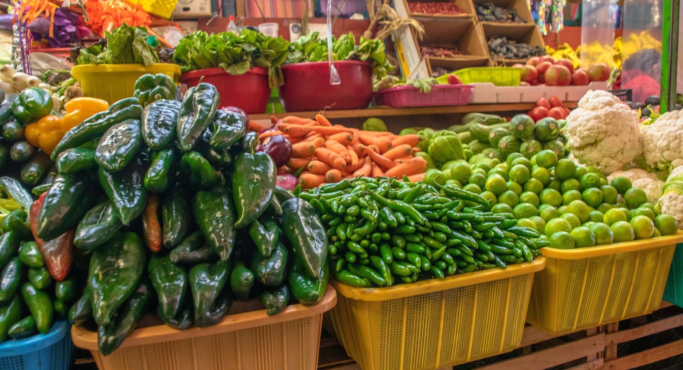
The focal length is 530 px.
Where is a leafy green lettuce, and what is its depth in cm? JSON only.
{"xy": [234, 52], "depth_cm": 152.9}
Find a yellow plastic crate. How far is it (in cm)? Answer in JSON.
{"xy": [117, 78], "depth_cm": 142.2}
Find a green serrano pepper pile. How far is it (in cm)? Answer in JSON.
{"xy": [414, 233], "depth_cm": 92.8}
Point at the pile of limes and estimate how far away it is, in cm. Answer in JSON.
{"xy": [566, 199], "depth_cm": 118.2}
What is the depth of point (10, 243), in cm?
80.3
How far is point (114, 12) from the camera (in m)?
2.168
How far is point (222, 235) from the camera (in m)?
0.779
